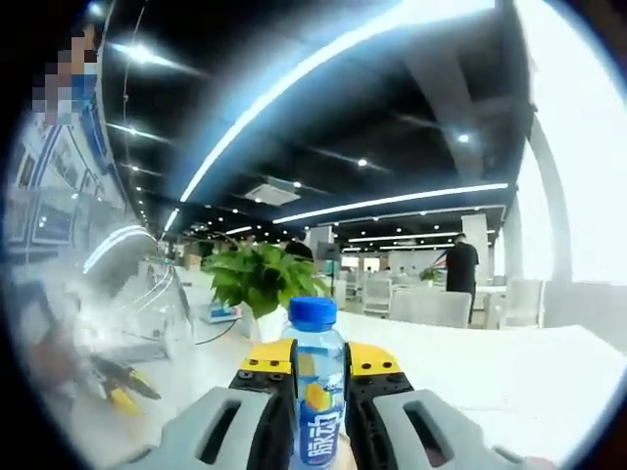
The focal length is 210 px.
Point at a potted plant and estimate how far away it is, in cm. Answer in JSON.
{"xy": [258, 278], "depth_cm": 54.7}
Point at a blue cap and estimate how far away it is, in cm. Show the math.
Location: (312, 312)
Edges: (289, 312), (336, 315)
Size in the image = √((336 − 289)² + (315 − 312)²) = 47 px
Physical size ≈ 3.7 cm
Depth = focal length × physical size ÷ size in the image = 210 × 3.7 ÷ 47 = 16.5 cm
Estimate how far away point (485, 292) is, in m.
2.216
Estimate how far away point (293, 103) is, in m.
2.123
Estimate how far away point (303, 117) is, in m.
2.372
